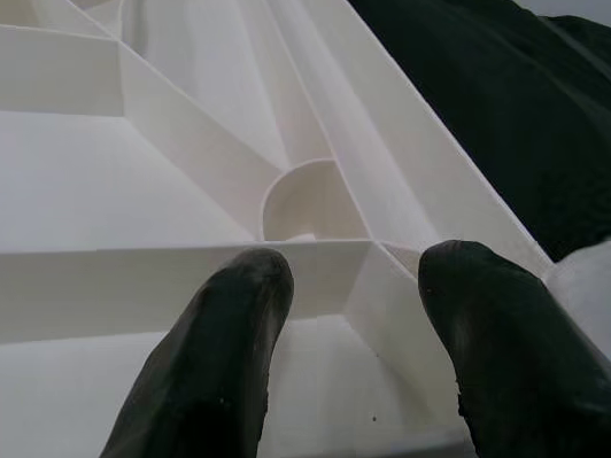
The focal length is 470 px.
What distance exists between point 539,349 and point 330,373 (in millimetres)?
75

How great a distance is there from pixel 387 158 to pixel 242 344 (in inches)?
5.08

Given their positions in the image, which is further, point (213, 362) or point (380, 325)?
point (380, 325)

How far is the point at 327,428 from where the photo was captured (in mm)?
118

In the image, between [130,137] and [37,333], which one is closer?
[37,333]

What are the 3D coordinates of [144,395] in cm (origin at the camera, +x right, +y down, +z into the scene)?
(-2.1, 2.2, 6.3)

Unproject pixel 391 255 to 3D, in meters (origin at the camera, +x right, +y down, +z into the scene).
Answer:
(0.024, 0.007, 0.129)

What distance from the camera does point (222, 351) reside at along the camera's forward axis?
0.064 meters

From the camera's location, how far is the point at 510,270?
3.06 inches

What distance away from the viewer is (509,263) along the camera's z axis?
0.267 ft

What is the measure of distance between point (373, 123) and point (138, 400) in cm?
15.5

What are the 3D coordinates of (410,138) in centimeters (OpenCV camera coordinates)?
(4.1, -3.6, 18.1)

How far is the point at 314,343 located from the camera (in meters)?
0.135

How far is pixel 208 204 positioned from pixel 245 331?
9.6 centimetres

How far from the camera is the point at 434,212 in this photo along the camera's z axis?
0.158 meters

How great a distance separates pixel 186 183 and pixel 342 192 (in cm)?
5.6

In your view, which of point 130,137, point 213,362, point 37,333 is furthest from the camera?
point 130,137

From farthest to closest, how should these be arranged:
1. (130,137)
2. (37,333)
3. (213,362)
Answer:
(130,137) → (37,333) → (213,362)

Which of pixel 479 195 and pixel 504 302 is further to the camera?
pixel 479 195

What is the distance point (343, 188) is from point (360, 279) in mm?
31

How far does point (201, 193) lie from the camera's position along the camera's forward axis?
16.0 cm

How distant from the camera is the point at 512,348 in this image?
65 millimetres

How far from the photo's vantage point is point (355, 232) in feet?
0.482
